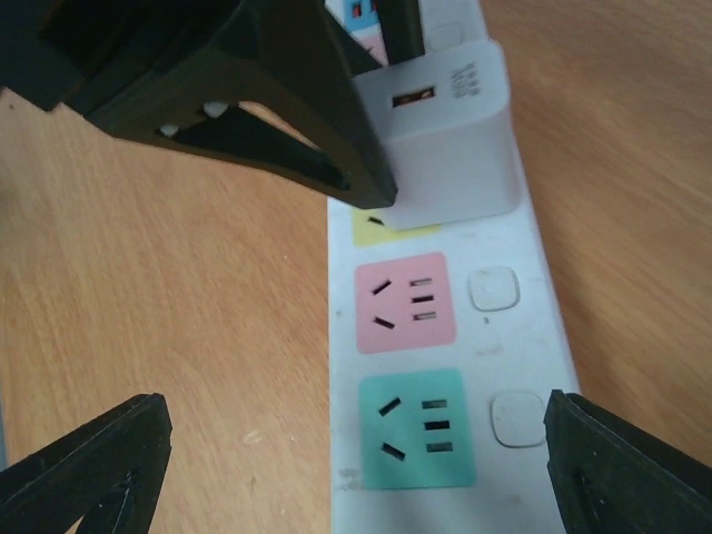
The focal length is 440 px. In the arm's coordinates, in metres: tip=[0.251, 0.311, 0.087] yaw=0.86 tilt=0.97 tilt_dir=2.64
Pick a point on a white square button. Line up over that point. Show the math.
White square button: pixel (493, 284)
Where the gripper would land: (399, 441)
Offset right in the picture ≈ 0.034 m
Offset up in the picture ≈ 0.048 m
Picture right, in the arm's axes = (cos(yaw), sin(yaw)) = (cos(0.86), sin(0.86)) = (0.652, 0.758)
Picture up, in the arm's axes = (-sin(yaw), cos(yaw)) = (-0.758, 0.652)
Move = offset right · picture right + offset up · picture up = 0.034 · (0.652, 0.758) + 0.048 · (-0.758, 0.652) = (-0.014, 0.057) m
Target = tip + move = (0.251, 0.311) + (-0.014, 0.057) = (0.237, 0.368) m
Distance to move = √((-0.014)² + 0.057²) = 0.059 m
Lined up already (within 0.02 m)? 0.059 ≥ 0.02, so no
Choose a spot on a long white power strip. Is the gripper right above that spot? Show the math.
Long white power strip: pixel (448, 347)
Where the gripper would land: (399, 441)
Offset right in the picture ≈ 0.018 m
Offset up in the picture ≈ 0.028 m
Picture right, in the arm's axes = (cos(yaw), sin(yaw)) = (cos(0.86), sin(0.86)) = (0.652, 0.758)
Picture up, in the arm's axes = (-sin(yaw), cos(yaw)) = (-0.758, 0.652)
Move = offset right · picture right + offset up · picture up = 0.018 · (0.652, 0.758) + 0.028 · (-0.758, 0.652) = (-0.009, 0.032) m
Target = tip + move = (0.251, 0.311) + (-0.009, 0.032) = (0.242, 0.343) m
Distance to move = √((-0.009)² + 0.032²) = 0.033 m
Lined up (within 0.02 m)? 0.033 ≥ 0.02, so no
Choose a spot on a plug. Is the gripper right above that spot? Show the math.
Plug: pixel (436, 106)
Where the gripper would land: (399, 441)
Offset right in the picture ≈ 0.026 m
Offset up in the picture ≈ 0.078 m
Picture right, in the arm's axes = (cos(yaw), sin(yaw)) = (cos(0.86), sin(0.86)) = (0.652, 0.758)
Picture up, in the arm's axes = (-sin(yaw), cos(yaw)) = (-0.758, 0.652)
Move = offset right · picture right + offset up · picture up = 0.026 · (0.652, 0.758) + 0.078 · (-0.758, 0.652) = (-0.042, 0.071) m
Target = tip + move = (0.251, 0.311) + (-0.042, 0.071) = (0.209, 0.382) m
Distance to move = √((-0.042)² + 0.071²) = 0.082 m
Lined up (within 0.02 m)? 0.082 ≥ 0.02, so no
